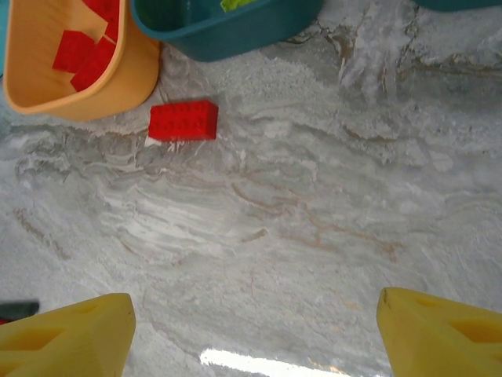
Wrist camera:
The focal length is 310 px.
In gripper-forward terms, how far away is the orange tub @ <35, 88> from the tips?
27.3 centimetres
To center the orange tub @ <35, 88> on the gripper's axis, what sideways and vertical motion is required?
Left: 23.3 centimetres and up: 3.1 centimetres
